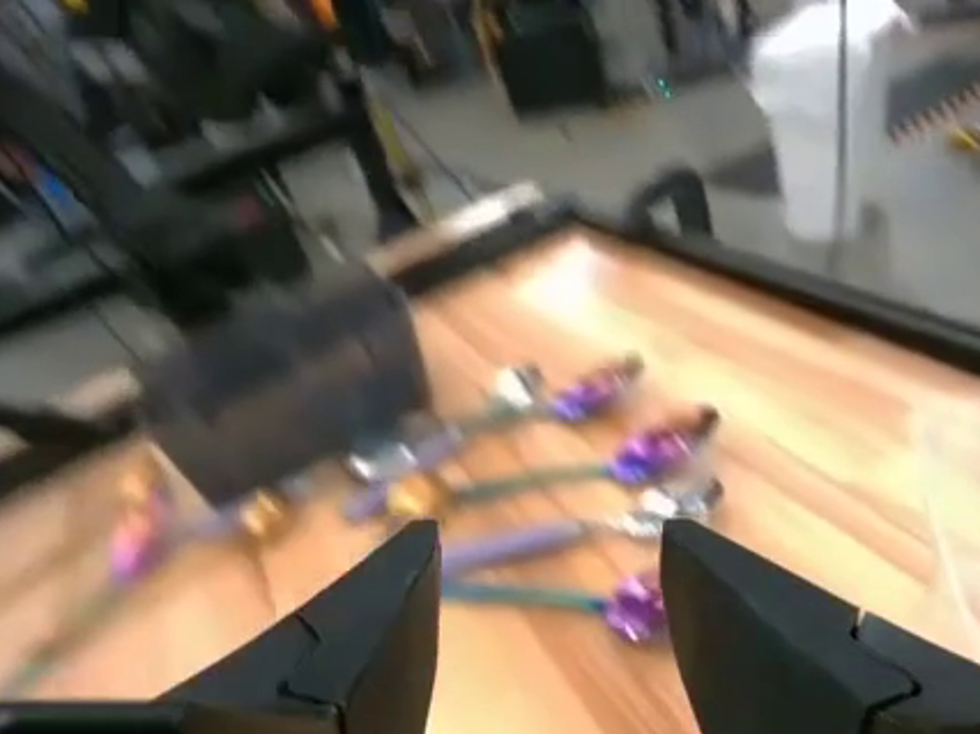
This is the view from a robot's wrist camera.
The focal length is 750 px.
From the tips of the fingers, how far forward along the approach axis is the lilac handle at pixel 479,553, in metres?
Close to 0.258 m.
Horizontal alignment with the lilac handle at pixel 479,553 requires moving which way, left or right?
For the lilac handle at pixel 479,553, it's left.
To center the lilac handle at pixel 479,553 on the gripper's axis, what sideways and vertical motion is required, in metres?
The sideways and vertical offset from the gripper's axis to the lilac handle at pixel 479,553 is 0.019 m to the left and 0.155 m down.
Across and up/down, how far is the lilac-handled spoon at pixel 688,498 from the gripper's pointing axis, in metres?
You'd move 0.090 m to the right and 0.118 m down.
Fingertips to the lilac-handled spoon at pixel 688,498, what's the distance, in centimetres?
29.2 cm from the fingertips.
